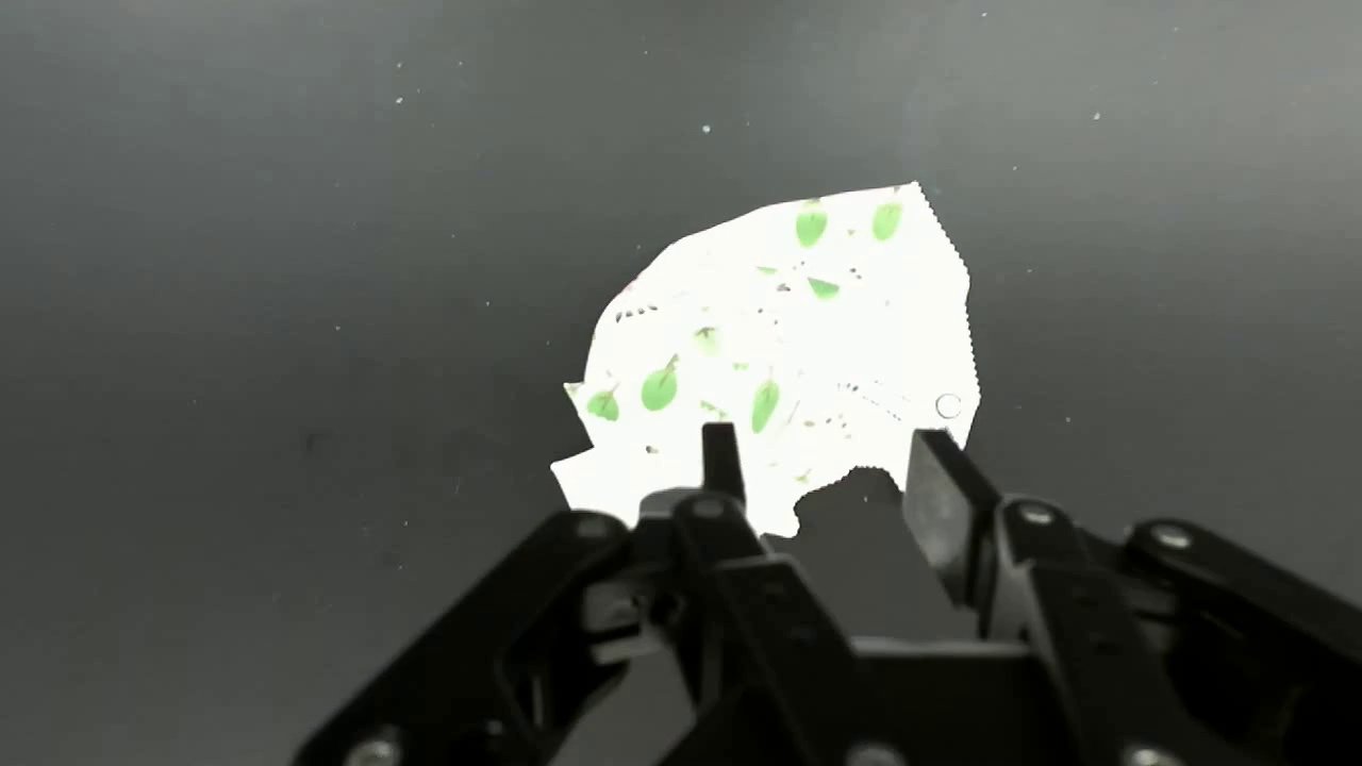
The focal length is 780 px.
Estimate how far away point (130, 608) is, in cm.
35.8
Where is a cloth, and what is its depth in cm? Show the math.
Pixel: (851, 342)
Endpoints: (593, 443), (966, 299)
Span in pixels = √((966 − 593)² + (443 − 299)²) = 400 px
Physical span ≈ 16.0 cm
Distance = focal length × physical span / span in pixels = 780 × 16.0 / 400 = 31.2 cm
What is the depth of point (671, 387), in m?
0.315
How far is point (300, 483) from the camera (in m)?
0.340
